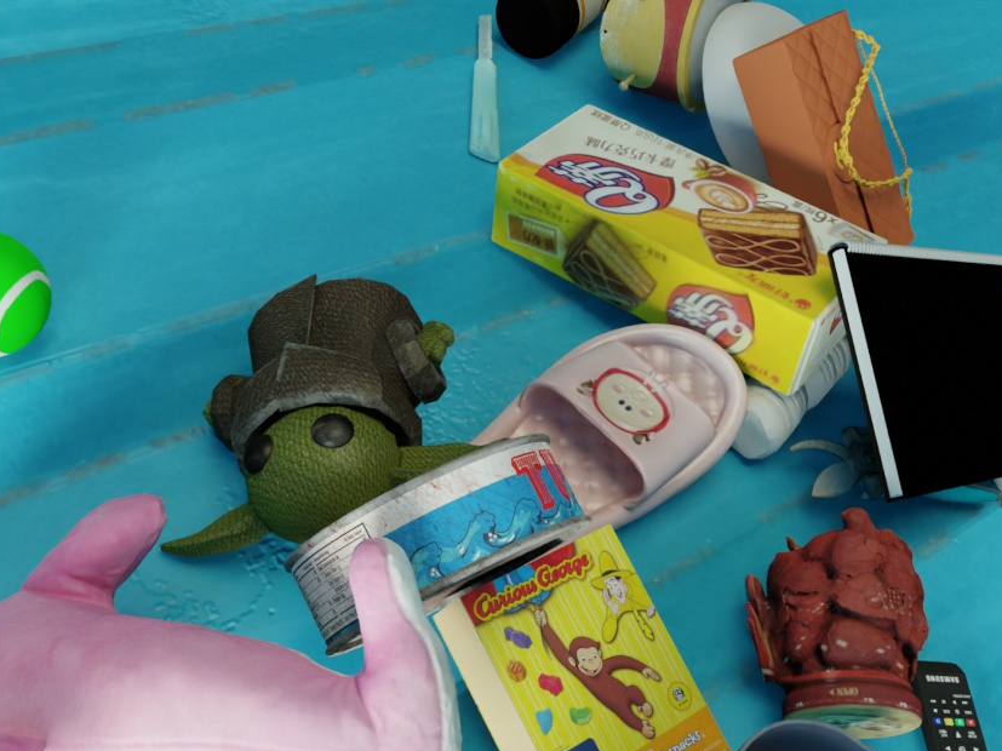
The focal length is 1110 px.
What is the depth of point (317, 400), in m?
0.52
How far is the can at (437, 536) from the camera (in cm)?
49.6
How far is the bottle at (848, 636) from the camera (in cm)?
58.9
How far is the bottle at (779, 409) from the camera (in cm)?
71.4
